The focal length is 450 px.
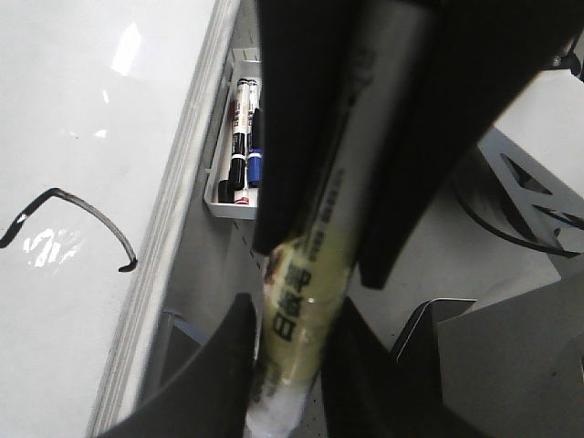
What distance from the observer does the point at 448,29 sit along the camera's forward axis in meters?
0.071

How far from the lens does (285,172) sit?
0.084 m

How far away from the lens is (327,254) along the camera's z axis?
0.092m

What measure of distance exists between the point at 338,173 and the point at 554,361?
0.544m

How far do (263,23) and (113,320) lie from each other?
0.655 feet

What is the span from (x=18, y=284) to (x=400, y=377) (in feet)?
0.643

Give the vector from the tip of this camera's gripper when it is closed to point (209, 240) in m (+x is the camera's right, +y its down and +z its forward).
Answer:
(-0.083, 0.007, 0.337)

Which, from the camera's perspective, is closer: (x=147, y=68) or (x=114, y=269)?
(x=114, y=269)

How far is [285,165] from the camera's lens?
0.275 feet

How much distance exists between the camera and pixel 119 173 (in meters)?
0.257

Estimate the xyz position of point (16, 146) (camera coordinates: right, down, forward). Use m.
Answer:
(-0.138, -0.027, 0.227)

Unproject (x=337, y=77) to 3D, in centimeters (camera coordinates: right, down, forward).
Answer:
(0.8, -2.1, 7.6)

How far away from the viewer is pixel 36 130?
0.774 ft

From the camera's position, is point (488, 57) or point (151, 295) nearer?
point (488, 57)

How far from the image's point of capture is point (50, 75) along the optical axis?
25.0cm

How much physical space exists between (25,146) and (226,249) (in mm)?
296

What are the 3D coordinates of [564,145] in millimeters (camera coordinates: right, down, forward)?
(235, -48, 393)

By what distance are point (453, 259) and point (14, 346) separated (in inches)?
42.85

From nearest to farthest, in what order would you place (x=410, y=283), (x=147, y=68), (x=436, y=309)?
(x=147, y=68) < (x=436, y=309) < (x=410, y=283)

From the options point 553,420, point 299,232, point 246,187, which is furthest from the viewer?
point 553,420

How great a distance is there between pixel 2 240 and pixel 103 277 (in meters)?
0.049

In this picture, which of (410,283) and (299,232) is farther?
(410,283)

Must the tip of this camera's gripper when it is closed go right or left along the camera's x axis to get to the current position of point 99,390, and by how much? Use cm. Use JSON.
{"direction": "left", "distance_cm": 9.1}

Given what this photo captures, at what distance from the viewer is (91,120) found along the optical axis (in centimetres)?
25.7

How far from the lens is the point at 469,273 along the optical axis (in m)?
1.129

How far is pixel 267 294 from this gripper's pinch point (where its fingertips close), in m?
0.017

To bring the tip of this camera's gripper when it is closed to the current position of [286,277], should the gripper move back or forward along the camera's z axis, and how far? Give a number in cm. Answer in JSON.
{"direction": "back", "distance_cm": 1.9}
